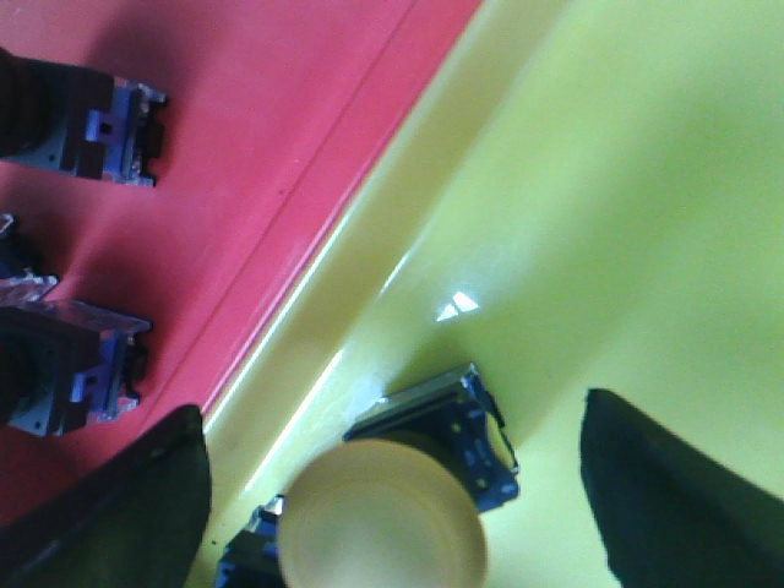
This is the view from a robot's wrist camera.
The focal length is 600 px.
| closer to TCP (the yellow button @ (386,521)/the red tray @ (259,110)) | The yellow button |
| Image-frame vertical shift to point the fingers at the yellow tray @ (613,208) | Up |
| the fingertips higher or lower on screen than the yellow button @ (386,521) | Higher |
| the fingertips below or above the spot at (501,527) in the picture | Above |
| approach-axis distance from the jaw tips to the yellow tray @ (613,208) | 6cm |
